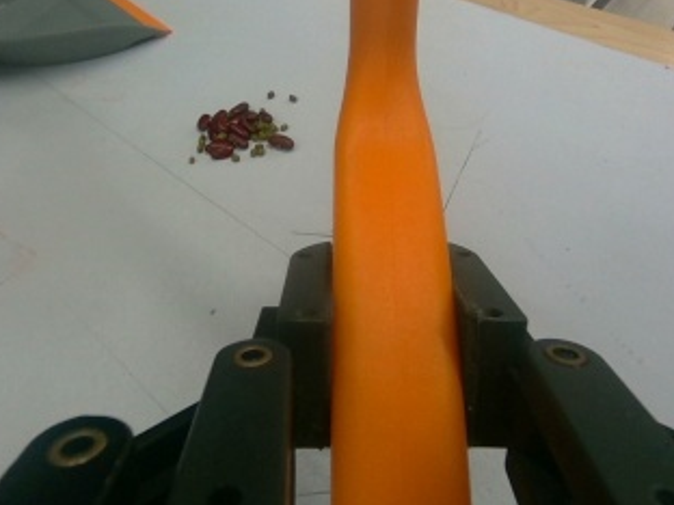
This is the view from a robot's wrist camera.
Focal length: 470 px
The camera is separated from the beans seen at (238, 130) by 0.301 meters.
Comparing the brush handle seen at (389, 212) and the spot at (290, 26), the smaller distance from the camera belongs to the brush handle seen at (389, 212).
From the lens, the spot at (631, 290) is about 0.226 meters away.
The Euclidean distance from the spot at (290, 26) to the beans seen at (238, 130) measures 0.140 meters.
